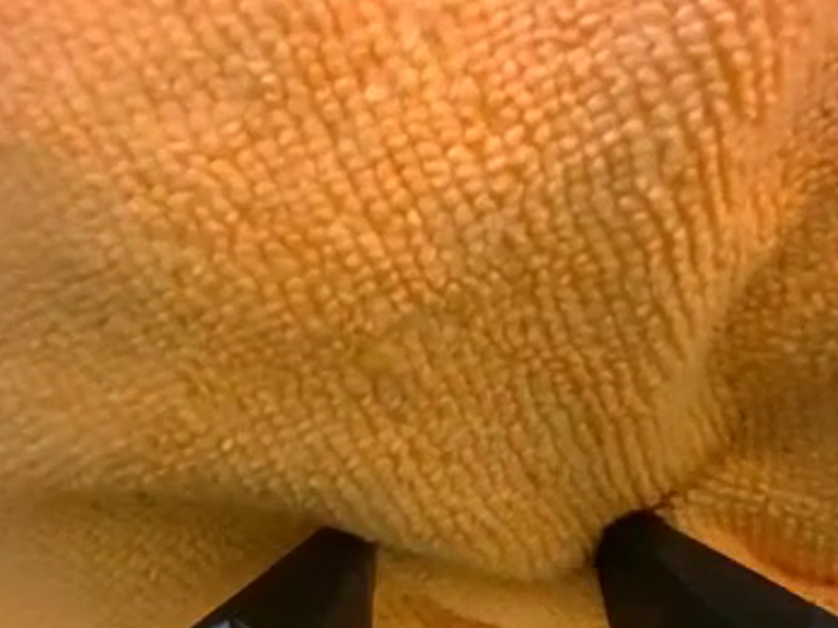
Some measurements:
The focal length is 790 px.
- In the end effector frame, what up/down move lines me up with the orange microfiber cloth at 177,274? Answer in a sentence.
- Jog 42 mm up.
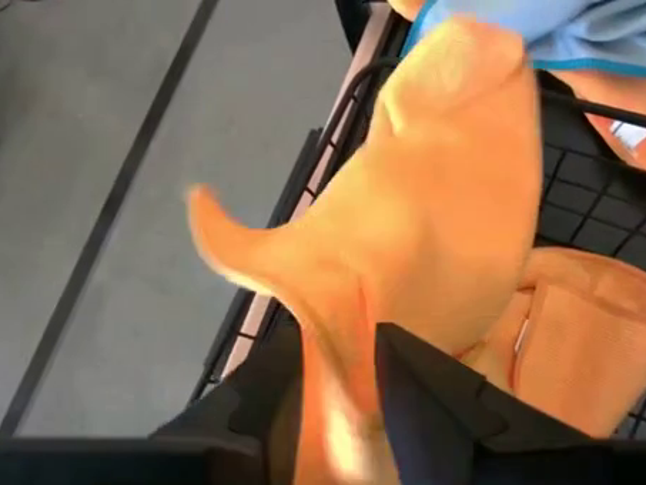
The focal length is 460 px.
- In the end effector frame, what up/down move lines me up with the blue-grey cloth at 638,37? Answer in a sentence.
- Jog 88 mm up.
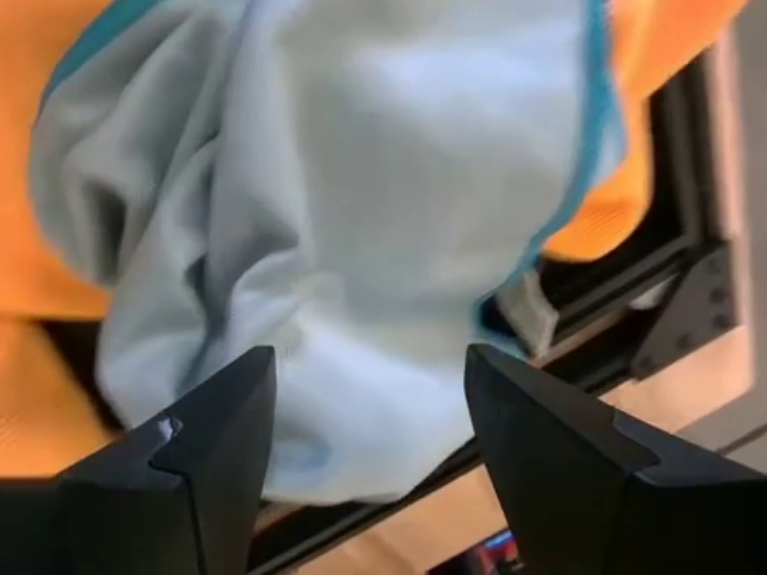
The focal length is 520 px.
- In the end effector frame, what up/down move lines me up with the orange cloth at 662,29? Answer in a sentence.
- Jog 73 mm up.
